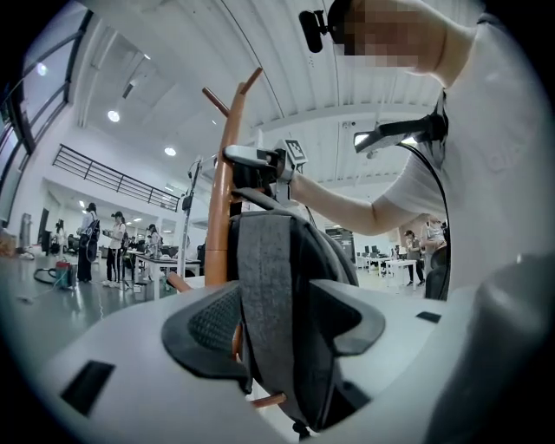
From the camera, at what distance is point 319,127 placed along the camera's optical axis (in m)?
1.521

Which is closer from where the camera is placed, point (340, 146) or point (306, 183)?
point (306, 183)

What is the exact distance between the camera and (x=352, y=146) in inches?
71.26

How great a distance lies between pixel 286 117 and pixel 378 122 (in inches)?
45.31

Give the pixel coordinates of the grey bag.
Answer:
[278, 259]

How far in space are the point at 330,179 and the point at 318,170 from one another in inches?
20.18

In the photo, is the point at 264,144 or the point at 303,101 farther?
the point at 264,144

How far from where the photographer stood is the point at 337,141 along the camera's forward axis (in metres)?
1.745

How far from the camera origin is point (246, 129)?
1552 mm

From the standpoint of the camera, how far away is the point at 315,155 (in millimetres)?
2106

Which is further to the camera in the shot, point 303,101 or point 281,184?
point 303,101

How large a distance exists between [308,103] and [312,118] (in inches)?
7.54

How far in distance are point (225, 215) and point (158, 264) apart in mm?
1919

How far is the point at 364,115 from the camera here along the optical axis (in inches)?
42.93

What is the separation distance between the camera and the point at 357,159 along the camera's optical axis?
2.087 metres

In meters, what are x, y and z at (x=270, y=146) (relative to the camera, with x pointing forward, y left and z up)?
(1.913, 0.082, 1.176)

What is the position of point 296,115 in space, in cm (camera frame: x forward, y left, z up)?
(134.3, -24.5, 128.0)

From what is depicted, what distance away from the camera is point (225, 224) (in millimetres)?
167
